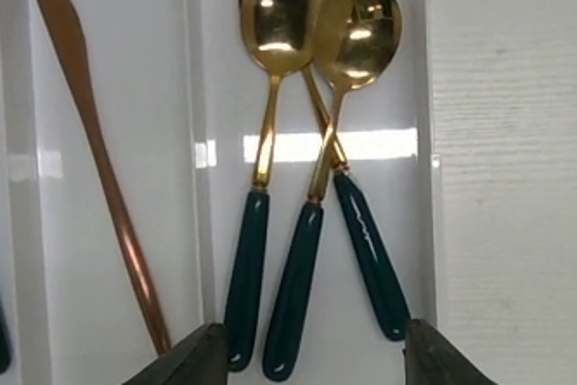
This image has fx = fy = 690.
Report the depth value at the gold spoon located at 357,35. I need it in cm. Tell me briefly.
Looks like 29.2 centimeters.
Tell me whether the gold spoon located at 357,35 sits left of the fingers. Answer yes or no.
no
